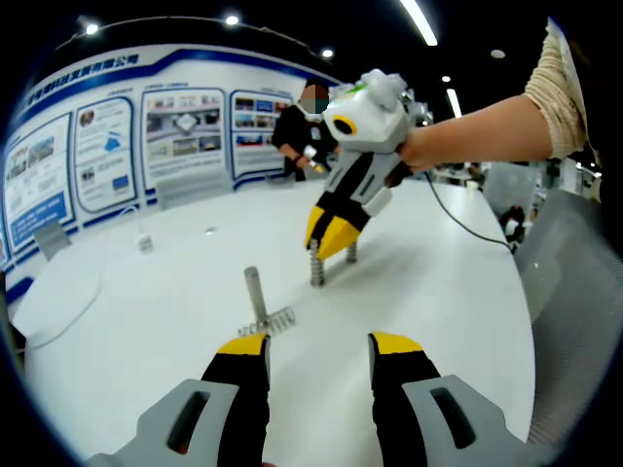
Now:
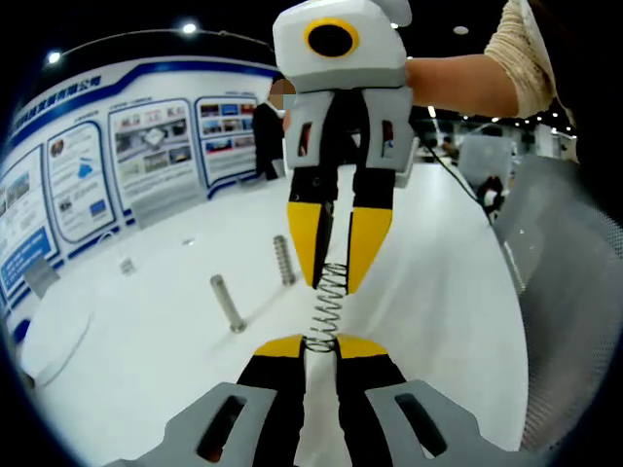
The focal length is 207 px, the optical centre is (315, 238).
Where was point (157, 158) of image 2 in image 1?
[186, 143]
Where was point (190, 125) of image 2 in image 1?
[223, 116]
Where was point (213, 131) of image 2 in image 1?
[245, 125]
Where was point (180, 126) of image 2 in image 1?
[213, 116]
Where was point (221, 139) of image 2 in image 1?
[252, 134]
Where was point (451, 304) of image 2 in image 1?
[469, 324]
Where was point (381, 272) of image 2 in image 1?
[406, 286]
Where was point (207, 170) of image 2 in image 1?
[235, 163]
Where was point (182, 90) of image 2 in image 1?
[219, 81]
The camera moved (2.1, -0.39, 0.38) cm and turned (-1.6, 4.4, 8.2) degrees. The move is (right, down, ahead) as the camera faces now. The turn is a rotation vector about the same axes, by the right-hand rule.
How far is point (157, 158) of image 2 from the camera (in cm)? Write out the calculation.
Same point in image 1: (186, 143)
Lens distortion: too large to triangulate
Estimated depth ≈ 149.1 cm
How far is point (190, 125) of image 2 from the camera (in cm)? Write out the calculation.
Same point in image 1: (223, 116)
Lens distortion: too large to triangulate
Estimated depth ≈ 169.4 cm
